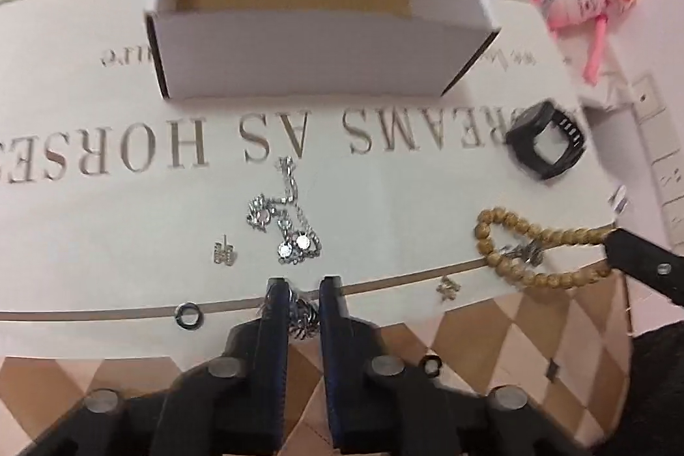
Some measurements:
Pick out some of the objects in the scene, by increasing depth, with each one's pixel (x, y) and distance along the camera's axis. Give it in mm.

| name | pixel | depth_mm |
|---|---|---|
| gold earring | [224, 253] | 195 |
| black smartwatch | [522, 134] | 232 |

